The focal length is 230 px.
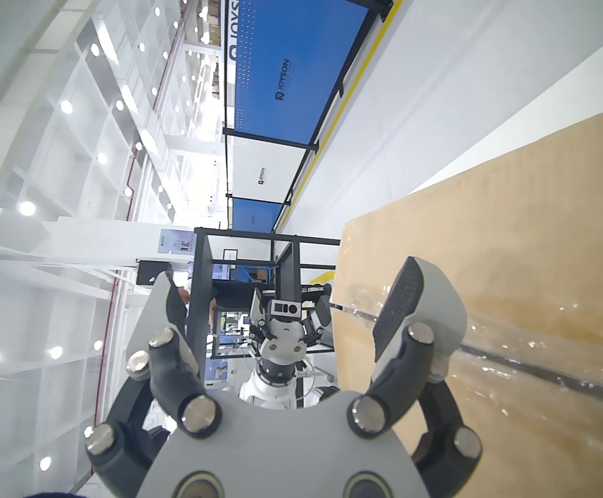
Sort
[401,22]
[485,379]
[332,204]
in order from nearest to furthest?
[485,379], [401,22], [332,204]

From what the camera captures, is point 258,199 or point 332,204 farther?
point 258,199

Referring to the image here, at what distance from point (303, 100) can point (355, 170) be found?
3.168 feet

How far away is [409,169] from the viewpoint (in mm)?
1235

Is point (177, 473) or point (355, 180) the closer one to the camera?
point (177, 473)

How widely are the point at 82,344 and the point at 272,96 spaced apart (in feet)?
15.451

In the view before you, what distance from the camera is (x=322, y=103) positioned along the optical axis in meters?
2.137

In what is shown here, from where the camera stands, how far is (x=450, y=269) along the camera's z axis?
154mm

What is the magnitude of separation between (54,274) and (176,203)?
100.05 inches

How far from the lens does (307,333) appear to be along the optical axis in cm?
35.8

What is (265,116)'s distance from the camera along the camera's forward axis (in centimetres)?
226.7

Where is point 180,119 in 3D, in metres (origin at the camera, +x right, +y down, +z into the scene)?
(-2.704, -3.059, 5.146)

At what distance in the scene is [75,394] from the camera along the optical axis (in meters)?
3.373

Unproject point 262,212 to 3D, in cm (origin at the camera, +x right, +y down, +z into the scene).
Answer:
(-56.1, -60.0, 375.4)

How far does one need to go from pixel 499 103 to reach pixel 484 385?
1126 mm

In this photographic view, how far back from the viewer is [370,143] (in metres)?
1.589

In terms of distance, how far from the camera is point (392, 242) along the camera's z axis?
22.0 centimetres

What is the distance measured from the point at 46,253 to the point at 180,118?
154.30 inches

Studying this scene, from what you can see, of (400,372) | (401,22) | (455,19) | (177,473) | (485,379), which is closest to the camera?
(177,473)

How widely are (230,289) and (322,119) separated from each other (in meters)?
1.907

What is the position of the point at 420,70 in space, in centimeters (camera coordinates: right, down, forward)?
(67.7, -98.7, 116.1)

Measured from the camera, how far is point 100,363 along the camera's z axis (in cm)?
396.7
